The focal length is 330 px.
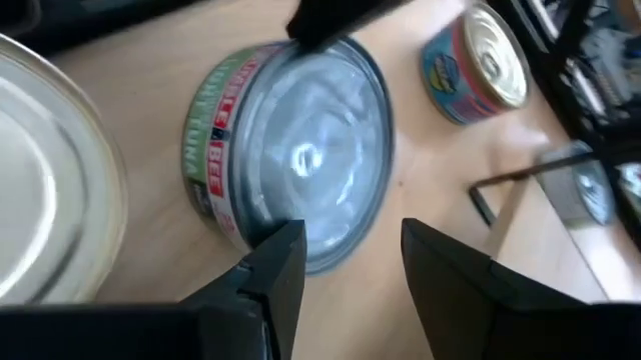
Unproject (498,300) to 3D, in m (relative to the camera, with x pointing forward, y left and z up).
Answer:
(0.058, -0.033, -0.022)

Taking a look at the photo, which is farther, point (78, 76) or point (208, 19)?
point (208, 19)

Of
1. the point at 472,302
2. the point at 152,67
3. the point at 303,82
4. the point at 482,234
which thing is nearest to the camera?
the point at 472,302

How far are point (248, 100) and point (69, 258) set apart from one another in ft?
0.208

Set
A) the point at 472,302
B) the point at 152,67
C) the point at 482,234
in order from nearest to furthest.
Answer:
the point at 472,302 → the point at 152,67 → the point at 482,234

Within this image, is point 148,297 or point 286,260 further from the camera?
point 148,297

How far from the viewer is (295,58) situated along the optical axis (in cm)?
11.1

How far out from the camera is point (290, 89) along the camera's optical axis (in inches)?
4.35

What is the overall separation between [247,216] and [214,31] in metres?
0.105

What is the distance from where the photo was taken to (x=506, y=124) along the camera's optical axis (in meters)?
0.314

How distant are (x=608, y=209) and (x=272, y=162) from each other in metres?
0.358

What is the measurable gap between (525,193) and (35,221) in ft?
0.772

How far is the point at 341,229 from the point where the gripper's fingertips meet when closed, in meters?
0.018

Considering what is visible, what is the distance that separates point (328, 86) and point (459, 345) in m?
0.089

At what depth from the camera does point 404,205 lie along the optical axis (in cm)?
20.3

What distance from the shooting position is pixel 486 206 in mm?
253

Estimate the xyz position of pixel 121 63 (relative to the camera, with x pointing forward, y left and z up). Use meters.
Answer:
(0.133, 0.080, 0.048)

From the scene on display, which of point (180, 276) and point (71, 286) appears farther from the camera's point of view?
point (180, 276)

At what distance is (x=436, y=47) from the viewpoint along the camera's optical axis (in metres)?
0.239

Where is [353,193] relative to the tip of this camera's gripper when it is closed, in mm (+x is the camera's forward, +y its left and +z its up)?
(20, -4, 13)

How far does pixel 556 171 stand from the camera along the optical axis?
0.301 meters

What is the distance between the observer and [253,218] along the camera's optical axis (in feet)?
0.347

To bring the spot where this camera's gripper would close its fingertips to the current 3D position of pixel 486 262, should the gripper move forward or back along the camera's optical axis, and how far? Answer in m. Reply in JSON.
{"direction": "back", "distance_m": 0.035}

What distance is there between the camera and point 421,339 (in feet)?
0.603

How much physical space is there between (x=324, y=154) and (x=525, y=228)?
0.482 ft

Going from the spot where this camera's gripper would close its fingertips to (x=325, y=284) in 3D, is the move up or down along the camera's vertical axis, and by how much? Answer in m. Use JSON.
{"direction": "down", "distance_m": 0.032}

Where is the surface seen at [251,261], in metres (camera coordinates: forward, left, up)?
(0.075, 0.015, -0.019)
